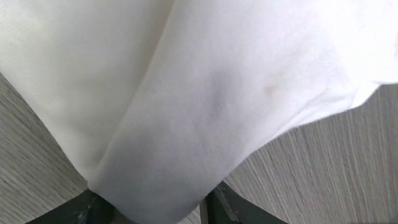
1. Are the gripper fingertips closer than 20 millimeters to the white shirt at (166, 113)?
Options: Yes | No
No
